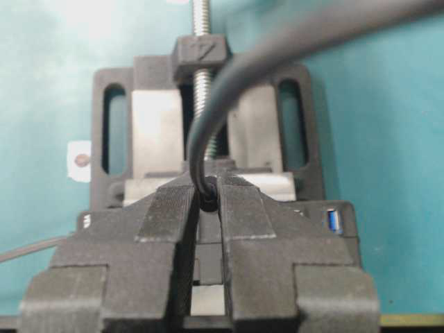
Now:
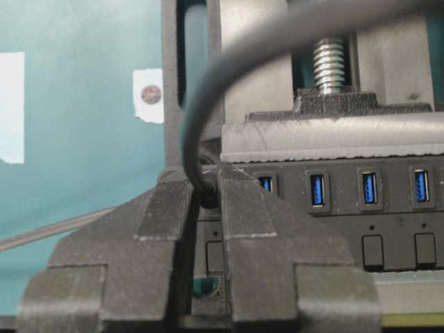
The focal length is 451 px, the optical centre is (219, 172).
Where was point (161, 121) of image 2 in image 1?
[88, 180]
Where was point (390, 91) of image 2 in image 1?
[251, 159]
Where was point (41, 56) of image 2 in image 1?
out of view
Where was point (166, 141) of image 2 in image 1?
[90, 194]
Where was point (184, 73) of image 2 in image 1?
[108, 145]
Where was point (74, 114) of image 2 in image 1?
[19, 174]
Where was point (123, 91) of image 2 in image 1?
[60, 157]
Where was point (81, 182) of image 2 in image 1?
[21, 226]
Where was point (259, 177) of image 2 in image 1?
hidden
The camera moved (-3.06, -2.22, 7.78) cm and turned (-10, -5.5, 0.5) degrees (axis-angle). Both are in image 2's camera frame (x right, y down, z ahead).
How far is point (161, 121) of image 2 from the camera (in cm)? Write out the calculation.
Same point in image 1: (88, 180)
Lens distortion: small
Without the rotation = (88, 180) rotated by (10, 5.5, -0.5) degrees = (132, 102)
Disparity in x = 132 − 161 = -29 px
Pixels from centre = 132 − 219 = -87 px
Depth = (focal length × move right − pixels from centre × move ahead) ÷ disparity = (451 × (-3.06) − (-87) × 7.78) ÷ (-29) = (-1380.06 − (-676.86)) ÷ (-29) = -703.2 ÷ (-29) = 24.2 cm
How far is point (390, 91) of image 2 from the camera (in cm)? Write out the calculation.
Same point in image 1: (251, 159)
Lens distortion: small
Without the rotation = (251, 159) rotated by (10, 5.5, -0.5) degrees = (296, 78)
Disparity in x = 296 − 390 = -94 px
Pixels from centre = 296 − 219 = 77 px
Depth = (focal length × move right − pixels from centre × move ahead) ÷ disparity = (451 × (-3.06) − 77 × 7.78) ÷ (-94) = (-1380.06 − 599.06) ÷ (-94) = -1979.12 ÷ (-94) = 21.1 cm
